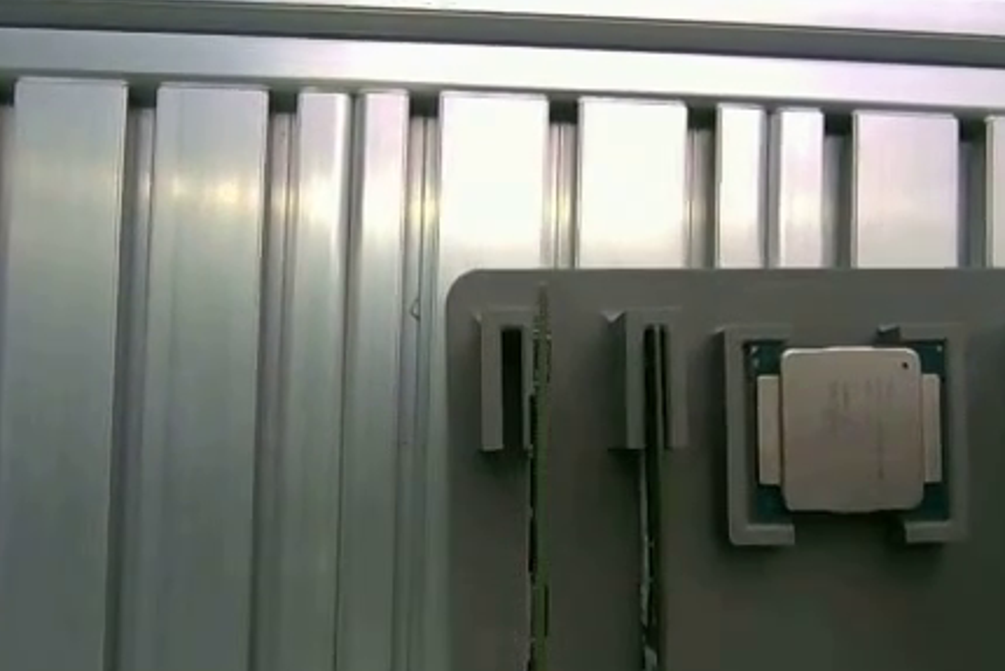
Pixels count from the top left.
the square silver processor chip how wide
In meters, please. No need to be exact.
0.04 m wide.
